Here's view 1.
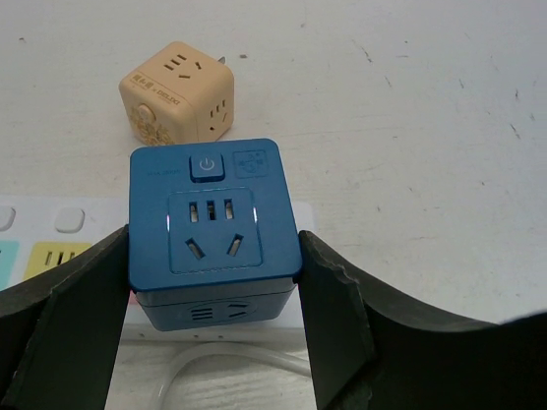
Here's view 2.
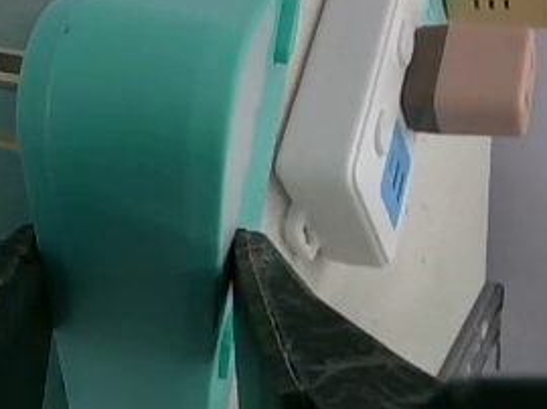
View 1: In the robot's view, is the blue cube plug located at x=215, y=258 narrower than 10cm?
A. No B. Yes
B
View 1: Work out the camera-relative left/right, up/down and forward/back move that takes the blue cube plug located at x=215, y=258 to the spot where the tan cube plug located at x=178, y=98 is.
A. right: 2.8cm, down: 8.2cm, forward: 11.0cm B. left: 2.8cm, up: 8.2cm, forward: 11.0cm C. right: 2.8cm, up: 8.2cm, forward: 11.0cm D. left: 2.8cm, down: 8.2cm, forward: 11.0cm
B
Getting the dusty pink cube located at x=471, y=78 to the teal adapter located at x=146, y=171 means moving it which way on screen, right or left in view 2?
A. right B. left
B
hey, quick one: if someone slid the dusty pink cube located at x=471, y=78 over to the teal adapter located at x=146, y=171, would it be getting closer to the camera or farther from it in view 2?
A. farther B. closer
B
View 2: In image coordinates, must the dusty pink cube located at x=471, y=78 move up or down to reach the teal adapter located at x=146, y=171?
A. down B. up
A
